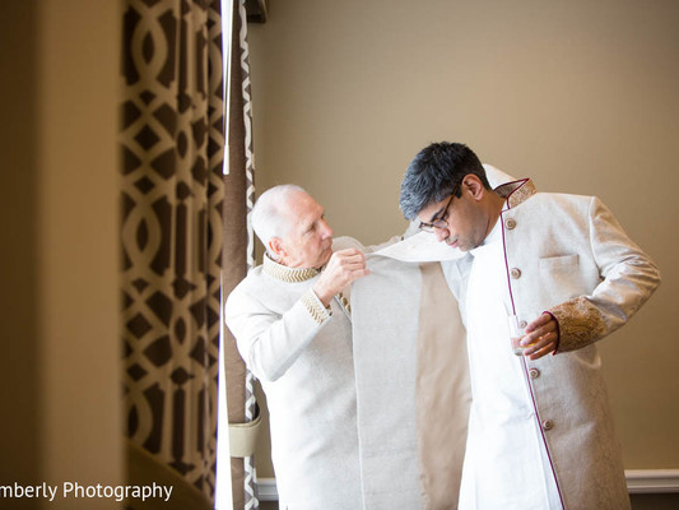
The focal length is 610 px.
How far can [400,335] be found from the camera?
73.3 inches

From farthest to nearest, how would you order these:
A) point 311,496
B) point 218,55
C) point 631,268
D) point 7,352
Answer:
point 311,496 → point 631,268 → point 218,55 → point 7,352

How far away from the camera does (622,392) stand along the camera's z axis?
109 inches

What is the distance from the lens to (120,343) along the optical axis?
84 centimetres

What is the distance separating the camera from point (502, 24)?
2.80m

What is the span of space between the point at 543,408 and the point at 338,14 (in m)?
2.01

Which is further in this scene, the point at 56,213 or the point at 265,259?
the point at 265,259

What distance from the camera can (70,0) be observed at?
864 mm

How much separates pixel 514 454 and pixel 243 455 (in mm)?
1057

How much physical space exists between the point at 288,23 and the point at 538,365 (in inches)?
77.0

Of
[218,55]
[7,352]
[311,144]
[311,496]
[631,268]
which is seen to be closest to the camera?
[7,352]

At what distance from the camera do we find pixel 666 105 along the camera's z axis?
2.79m

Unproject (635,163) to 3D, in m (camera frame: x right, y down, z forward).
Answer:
(1.36, -0.42, 2.80)

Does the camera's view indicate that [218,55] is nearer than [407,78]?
Yes

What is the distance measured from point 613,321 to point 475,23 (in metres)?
1.83

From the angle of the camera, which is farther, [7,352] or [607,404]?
[607,404]

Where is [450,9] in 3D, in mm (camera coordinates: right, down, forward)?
(510, -1128, 2803)

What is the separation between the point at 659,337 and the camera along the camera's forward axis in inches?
109

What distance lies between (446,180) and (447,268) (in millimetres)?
352

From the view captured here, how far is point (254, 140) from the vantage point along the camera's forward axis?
2.79 meters

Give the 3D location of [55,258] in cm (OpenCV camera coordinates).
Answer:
(-39, 0, 84)

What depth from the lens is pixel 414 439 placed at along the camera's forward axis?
1800 millimetres

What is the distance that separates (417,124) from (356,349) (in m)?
1.34
